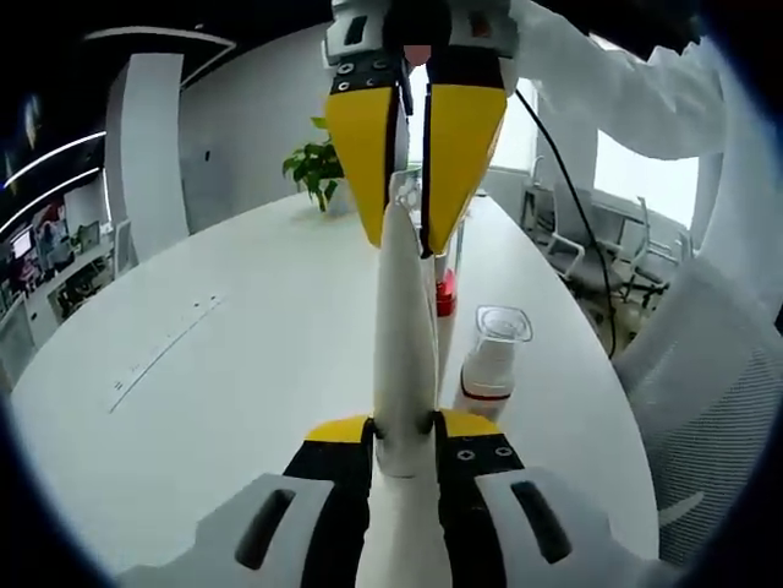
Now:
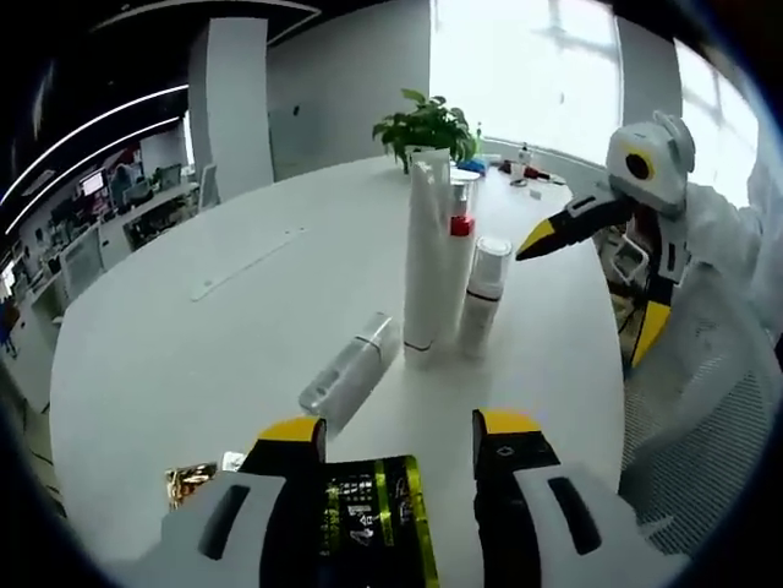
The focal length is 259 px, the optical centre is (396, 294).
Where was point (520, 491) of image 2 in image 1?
on the gripper
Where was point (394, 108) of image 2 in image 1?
[304, 140]
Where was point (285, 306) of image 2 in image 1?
[208, 420]
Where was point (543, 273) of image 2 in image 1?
[507, 306]
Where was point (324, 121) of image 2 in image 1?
[235, 165]
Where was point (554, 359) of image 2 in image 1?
[557, 412]
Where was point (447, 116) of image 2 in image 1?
hidden
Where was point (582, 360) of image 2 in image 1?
[585, 401]
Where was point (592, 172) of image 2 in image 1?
[510, 178]
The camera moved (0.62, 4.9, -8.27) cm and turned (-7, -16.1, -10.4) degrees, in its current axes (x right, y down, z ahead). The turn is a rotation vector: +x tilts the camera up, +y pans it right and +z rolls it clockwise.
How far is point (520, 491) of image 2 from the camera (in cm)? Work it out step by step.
In image 1: it moves with the camera, so can't triangulate
Depth ≈ 4.8 cm
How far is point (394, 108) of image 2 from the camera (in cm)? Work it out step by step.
In image 1: (304, 140)
Lens distortion: too large to triangulate
Depth ≈ 215.4 cm
